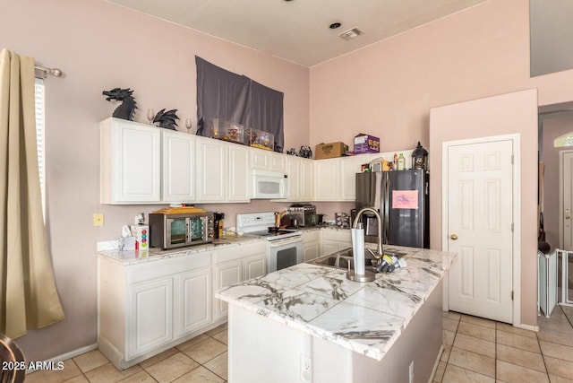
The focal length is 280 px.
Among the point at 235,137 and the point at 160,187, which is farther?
the point at 235,137

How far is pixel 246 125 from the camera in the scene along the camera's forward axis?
13.6 ft

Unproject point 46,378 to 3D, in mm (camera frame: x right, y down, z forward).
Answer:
(-1916, 1492, 2234)

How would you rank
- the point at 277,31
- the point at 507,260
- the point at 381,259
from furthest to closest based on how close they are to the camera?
the point at 277,31, the point at 507,260, the point at 381,259

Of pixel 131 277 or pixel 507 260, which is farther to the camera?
pixel 507 260

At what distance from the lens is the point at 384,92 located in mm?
4414

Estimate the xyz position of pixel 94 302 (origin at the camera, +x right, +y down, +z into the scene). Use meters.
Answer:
(-1.84, 1.06, 2.69)

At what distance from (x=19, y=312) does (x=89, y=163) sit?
1314mm

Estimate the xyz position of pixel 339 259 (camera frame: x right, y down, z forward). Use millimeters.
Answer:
(447, 570, 2350)

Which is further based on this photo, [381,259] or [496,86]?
[496,86]

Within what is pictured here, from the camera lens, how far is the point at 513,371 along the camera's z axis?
2268mm

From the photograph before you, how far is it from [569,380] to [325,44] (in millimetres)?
4601

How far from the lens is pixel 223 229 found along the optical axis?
12.4 ft

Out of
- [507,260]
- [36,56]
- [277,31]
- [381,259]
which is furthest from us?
[277,31]

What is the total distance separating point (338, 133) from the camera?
4.96 meters

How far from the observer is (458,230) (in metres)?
3.41

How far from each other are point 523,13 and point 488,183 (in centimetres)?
201

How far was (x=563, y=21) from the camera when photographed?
3646 mm

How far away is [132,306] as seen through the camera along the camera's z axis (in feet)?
7.70

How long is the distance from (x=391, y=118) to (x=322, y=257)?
9.61ft

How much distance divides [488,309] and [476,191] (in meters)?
1.35

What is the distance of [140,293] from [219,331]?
1011mm

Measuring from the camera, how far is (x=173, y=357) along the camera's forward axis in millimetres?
2523
